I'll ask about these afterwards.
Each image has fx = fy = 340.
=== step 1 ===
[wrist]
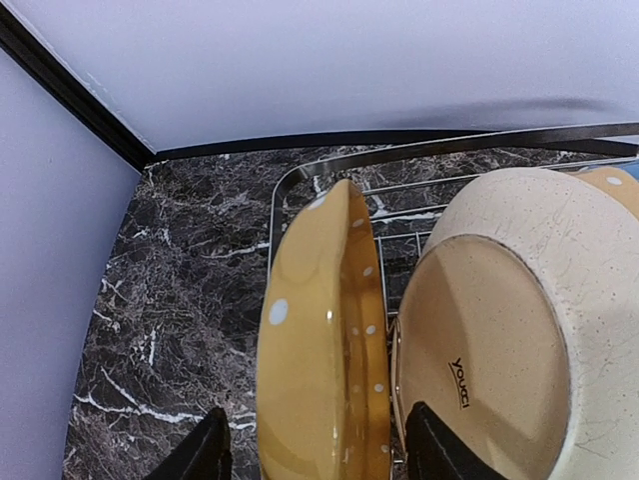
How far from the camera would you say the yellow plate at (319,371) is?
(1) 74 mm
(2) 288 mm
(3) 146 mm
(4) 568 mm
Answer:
1
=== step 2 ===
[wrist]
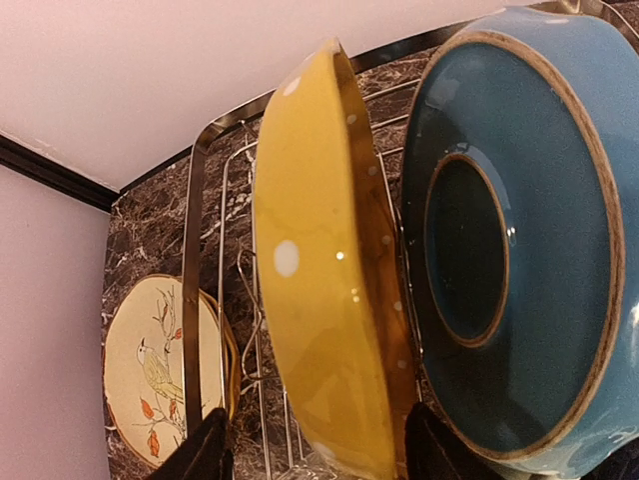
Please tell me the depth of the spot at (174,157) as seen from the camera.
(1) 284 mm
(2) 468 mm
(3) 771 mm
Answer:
2
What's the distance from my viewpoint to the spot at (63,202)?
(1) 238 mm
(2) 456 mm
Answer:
2
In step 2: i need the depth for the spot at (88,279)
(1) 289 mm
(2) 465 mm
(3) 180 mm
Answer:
2
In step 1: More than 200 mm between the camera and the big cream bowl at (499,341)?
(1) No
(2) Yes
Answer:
1
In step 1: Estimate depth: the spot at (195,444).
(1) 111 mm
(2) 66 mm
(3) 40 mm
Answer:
2
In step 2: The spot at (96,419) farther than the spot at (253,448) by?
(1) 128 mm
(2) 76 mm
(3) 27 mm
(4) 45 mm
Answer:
1
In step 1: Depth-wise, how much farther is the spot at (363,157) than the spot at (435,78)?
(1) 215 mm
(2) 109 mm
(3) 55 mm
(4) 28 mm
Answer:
3
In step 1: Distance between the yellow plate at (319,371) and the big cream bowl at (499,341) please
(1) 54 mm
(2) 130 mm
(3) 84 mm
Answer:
3
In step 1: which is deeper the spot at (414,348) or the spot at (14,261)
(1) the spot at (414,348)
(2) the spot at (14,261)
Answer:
2
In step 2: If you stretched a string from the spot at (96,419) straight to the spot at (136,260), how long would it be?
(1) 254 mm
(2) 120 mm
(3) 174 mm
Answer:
1
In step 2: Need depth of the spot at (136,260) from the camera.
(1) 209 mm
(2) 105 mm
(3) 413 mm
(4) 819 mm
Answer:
3
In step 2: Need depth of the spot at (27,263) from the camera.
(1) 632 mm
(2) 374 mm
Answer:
2
